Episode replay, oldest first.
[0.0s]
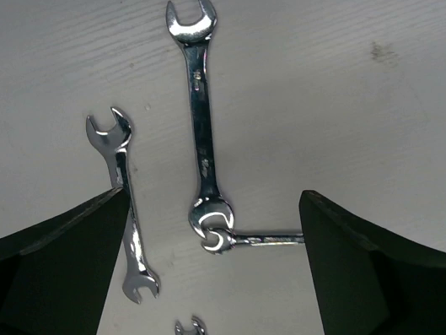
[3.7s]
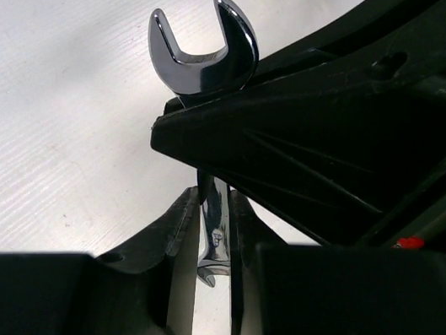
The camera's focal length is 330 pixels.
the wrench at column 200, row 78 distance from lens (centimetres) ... 10.4
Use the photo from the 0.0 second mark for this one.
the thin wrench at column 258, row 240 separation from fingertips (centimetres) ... 12.6
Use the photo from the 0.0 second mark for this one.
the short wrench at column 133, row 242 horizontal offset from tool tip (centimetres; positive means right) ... -6.6
